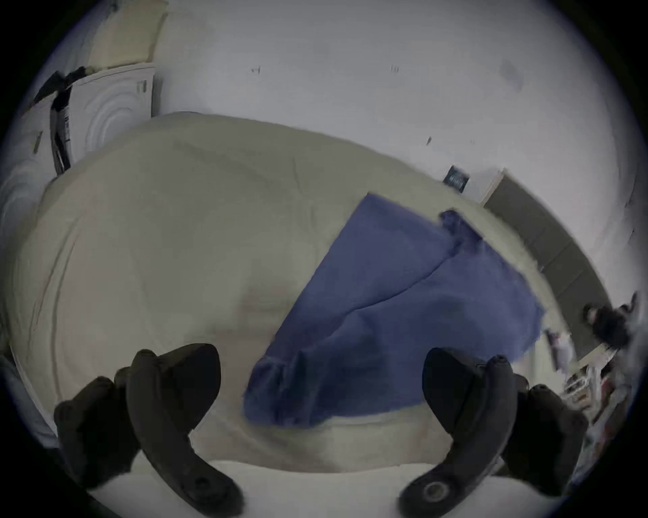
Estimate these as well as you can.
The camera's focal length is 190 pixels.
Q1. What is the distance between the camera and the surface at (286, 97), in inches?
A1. 27.7in

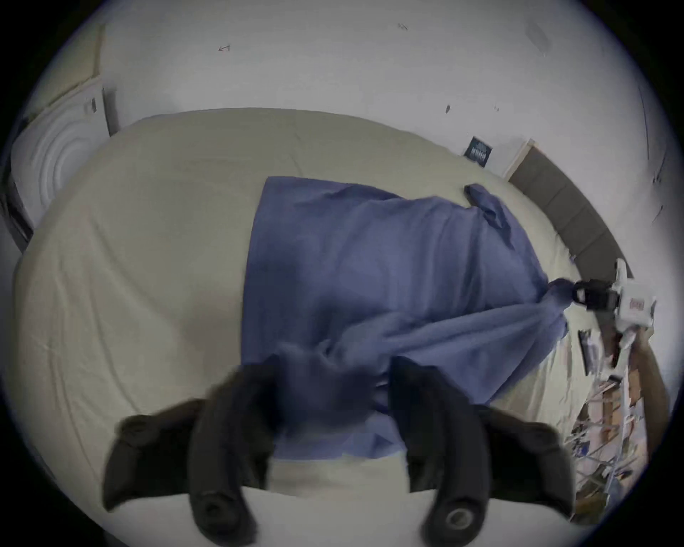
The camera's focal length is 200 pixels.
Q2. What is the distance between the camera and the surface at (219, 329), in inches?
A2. 5.7in

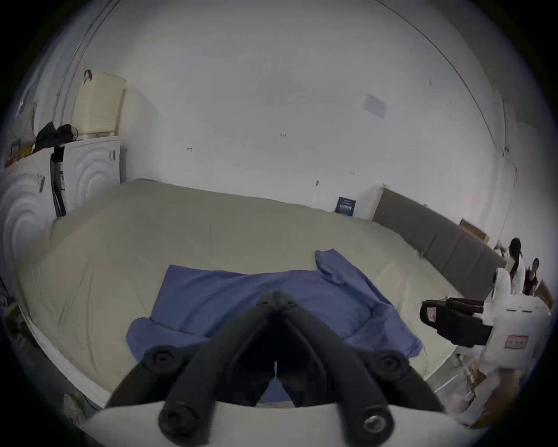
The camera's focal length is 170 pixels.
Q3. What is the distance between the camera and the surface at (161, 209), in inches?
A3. 24.7in

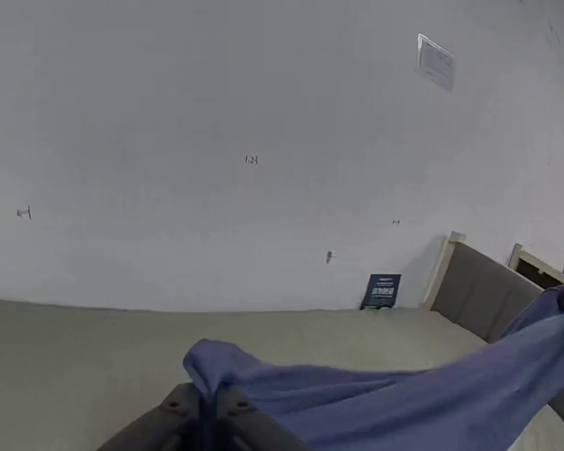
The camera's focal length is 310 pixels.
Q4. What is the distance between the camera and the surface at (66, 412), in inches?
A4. 16.4in

